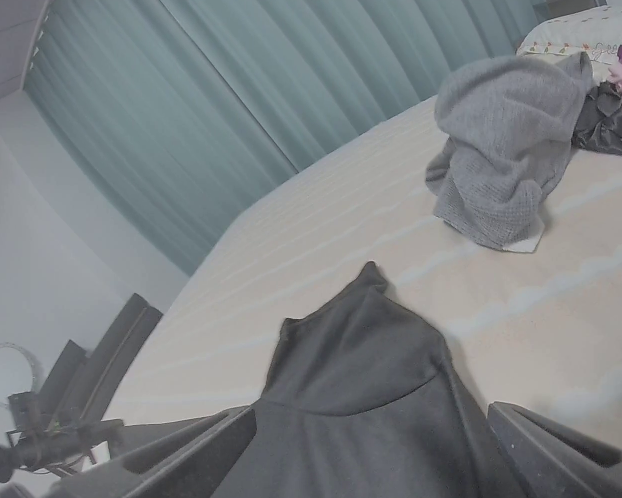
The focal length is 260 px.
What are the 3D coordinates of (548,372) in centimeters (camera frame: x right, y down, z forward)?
(12.7, 6.5, 9.2)

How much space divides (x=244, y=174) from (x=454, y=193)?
5.281ft

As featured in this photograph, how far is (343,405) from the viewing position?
0.165 meters

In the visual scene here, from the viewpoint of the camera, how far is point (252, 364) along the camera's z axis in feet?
0.969

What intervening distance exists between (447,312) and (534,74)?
0.861 ft

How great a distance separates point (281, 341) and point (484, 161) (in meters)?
0.253

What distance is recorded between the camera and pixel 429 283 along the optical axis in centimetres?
20.3

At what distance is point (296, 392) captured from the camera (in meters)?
0.204

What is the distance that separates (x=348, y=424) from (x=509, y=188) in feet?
0.674

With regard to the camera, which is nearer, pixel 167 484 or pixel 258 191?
pixel 167 484

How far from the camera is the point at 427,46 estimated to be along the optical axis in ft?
3.174

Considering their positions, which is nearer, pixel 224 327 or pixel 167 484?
pixel 167 484

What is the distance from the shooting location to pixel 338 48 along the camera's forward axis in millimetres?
1095

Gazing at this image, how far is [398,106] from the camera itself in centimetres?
117.7

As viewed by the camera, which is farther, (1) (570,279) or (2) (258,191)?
(2) (258,191)

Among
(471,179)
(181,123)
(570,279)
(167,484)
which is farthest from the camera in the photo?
(181,123)

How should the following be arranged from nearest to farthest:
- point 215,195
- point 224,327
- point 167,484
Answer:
point 167,484
point 224,327
point 215,195

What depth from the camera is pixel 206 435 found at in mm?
64

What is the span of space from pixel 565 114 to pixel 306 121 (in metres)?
1.337

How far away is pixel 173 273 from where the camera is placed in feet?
7.889

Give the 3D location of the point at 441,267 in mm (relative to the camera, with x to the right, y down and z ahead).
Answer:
(114, 15, 208)

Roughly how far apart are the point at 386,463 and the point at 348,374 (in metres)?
0.075

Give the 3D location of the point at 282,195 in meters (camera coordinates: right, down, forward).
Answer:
(-0.115, -0.210, 1.035)
